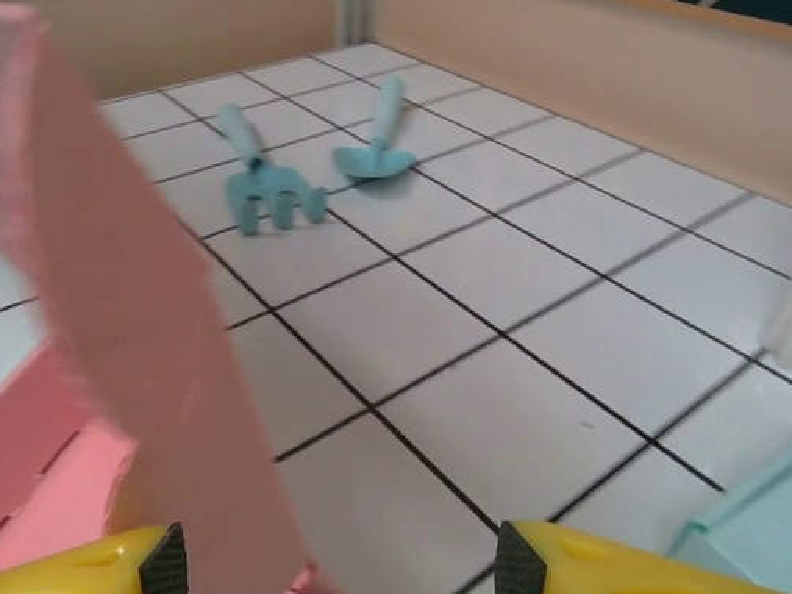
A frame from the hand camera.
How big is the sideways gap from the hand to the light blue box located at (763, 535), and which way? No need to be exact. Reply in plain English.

Lining my fingers up with the light blue box takes a sideways move of 155 mm right.

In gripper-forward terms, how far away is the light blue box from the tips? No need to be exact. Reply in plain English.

The axial distance from the jaws to the light blue box is 98 mm.

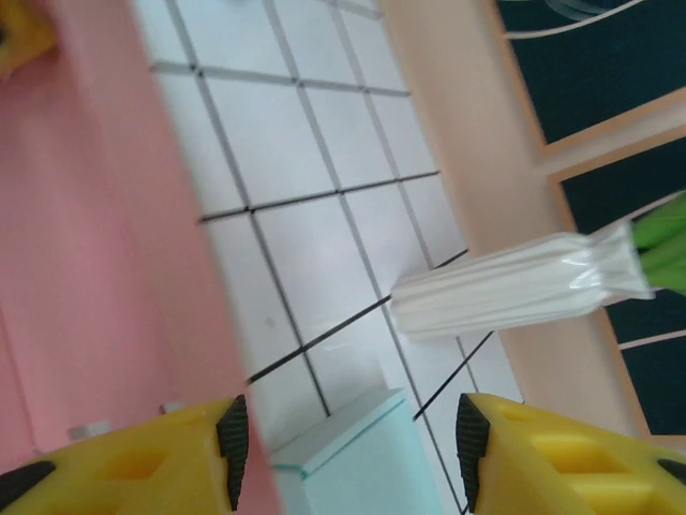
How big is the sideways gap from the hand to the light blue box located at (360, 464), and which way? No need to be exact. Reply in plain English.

Lining my fingers up with the light blue box takes a sideways move of 8 mm right.

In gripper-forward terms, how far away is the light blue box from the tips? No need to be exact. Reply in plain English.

The axial distance from the jaws to the light blue box is 95 mm.

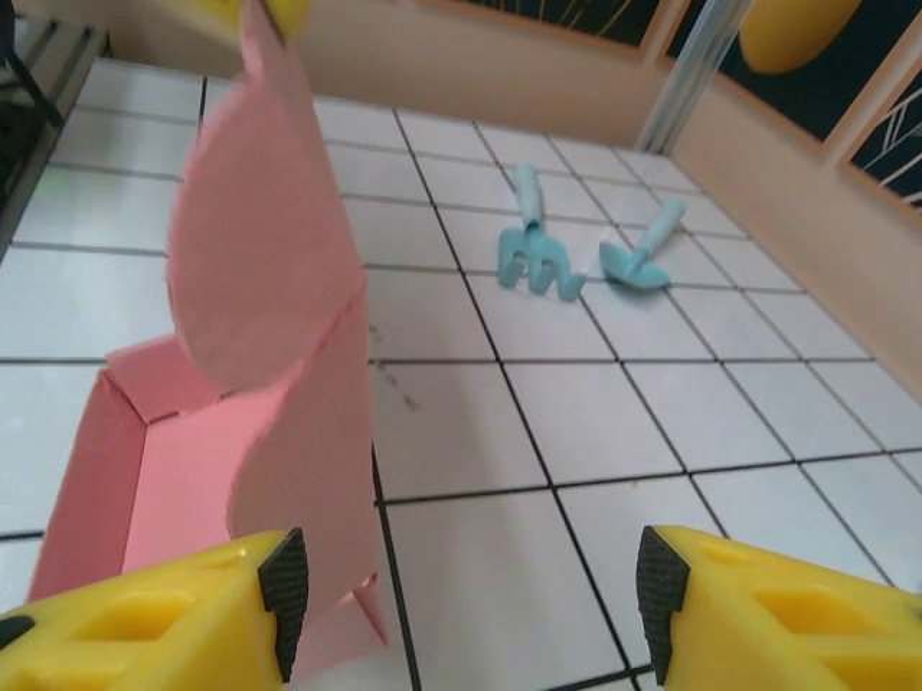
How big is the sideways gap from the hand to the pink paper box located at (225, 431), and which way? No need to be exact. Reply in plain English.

Lining my fingers up with the pink paper box takes a sideways move of 118 mm left.

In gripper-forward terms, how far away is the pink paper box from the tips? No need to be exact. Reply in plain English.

The axial distance from the jaws to the pink paper box is 164 mm.

